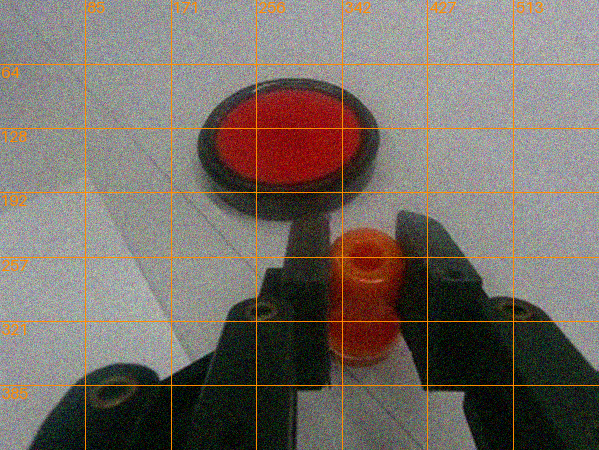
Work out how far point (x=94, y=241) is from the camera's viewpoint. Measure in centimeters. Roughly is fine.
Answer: ~15 centimetres
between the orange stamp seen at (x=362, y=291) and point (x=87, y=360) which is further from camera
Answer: Point (x=87, y=360)
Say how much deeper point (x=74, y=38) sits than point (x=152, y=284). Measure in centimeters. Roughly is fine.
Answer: ~10 centimetres
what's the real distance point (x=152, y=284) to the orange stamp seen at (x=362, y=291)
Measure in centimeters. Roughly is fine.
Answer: ~8 centimetres
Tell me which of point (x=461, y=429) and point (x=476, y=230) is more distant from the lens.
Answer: Point (x=476, y=230)
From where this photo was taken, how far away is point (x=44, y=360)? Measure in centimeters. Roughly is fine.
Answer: ~12 centimetres
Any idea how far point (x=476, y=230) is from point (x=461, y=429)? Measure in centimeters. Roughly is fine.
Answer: ~7 centimetres
